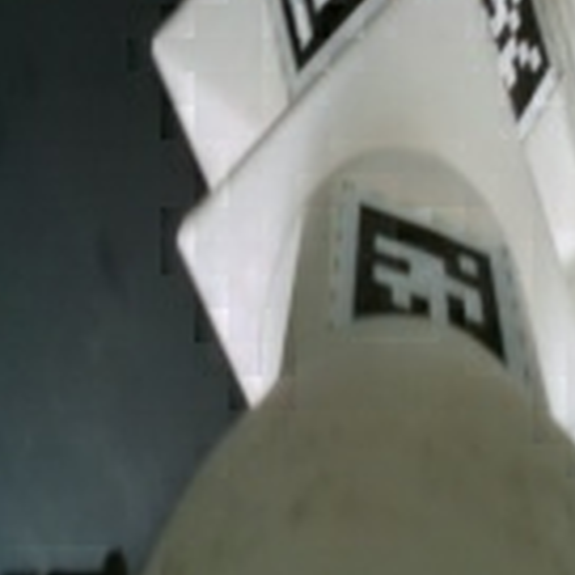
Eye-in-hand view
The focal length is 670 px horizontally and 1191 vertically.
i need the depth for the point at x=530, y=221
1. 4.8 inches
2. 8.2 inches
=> 1
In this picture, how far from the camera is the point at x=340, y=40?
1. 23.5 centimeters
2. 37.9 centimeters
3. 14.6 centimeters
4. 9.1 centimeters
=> 3
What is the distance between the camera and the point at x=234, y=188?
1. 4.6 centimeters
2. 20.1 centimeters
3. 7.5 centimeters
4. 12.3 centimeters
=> 4
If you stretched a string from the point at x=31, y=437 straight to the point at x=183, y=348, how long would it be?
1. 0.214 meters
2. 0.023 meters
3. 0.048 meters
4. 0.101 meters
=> 3
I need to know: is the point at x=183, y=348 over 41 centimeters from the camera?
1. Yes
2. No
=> 2
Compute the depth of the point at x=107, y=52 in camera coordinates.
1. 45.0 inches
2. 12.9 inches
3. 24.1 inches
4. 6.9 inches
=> 4
